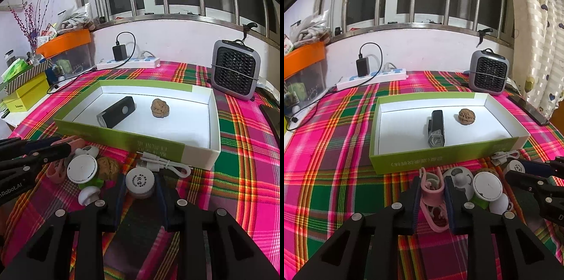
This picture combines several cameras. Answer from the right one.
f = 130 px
Looking through the camera, the green-sided white box at (x=442, y=160) is about 15.9 cm away.
Measured point to point, the pink clip at (x=432, y=193) and the green-sided white box at (x=442, y=160) are 6.0 cm apart.
Between the black flashlight at (x=437, y=126) and the pink clip at (x=432, y=193), the greater distance from the camera belongs to the black flashlight.
